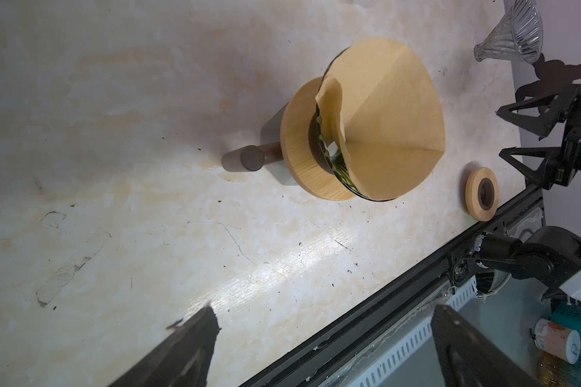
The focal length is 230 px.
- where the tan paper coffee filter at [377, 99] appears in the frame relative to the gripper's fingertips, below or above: above
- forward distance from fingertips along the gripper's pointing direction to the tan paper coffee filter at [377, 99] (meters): 0.127
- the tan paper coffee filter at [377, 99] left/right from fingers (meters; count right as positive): 0.044
